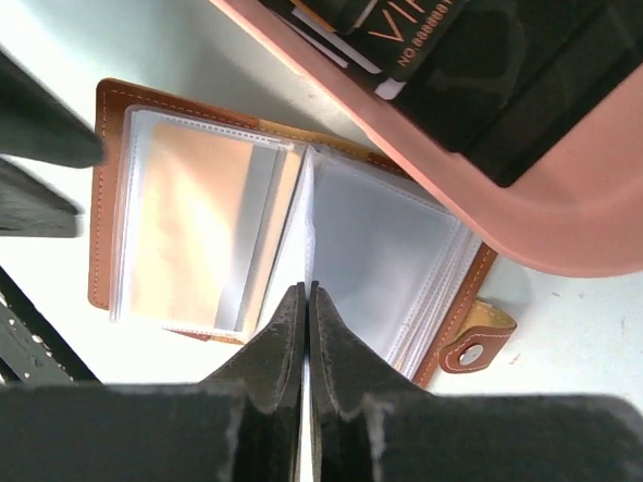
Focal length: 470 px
Between pixel <613, 128> and pixel <529, 314>, the one closer to the camera is pixel <613, 128>.
The camera is separated from pixel <441, 181> by 13.8 centimeters.
Taking depth into account, pixel <441, 181> and pixel <428, 466> are 11.6 centimeters apart.
Judging by eye, pixel <82, 262> is 23.7 centimeters from the camera.
The straight-line distance between pixel <529, 314> and pixel <363, 243> is 7.3 centimeters.
Seen from the camera, of pixel <428, 466> and pixel <363, 243> the further one is pixel <363, 243>.
